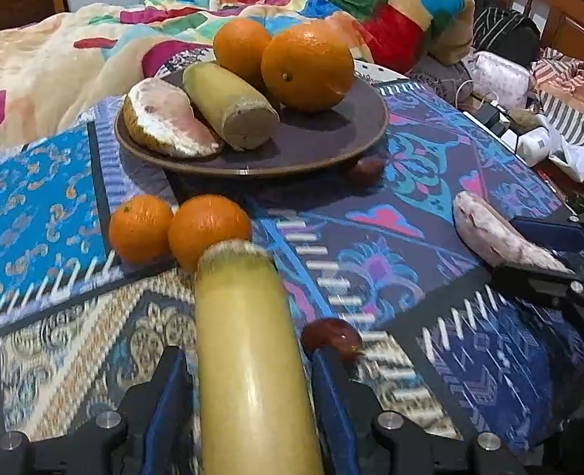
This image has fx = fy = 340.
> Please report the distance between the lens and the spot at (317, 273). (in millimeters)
158 mm
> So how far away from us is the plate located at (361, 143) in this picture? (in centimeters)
19.6 cm
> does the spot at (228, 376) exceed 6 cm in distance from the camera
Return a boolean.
True
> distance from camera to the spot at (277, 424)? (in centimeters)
8.3 cm
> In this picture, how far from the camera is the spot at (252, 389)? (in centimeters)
8.9 cm
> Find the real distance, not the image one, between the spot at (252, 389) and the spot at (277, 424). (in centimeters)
1.3 cm
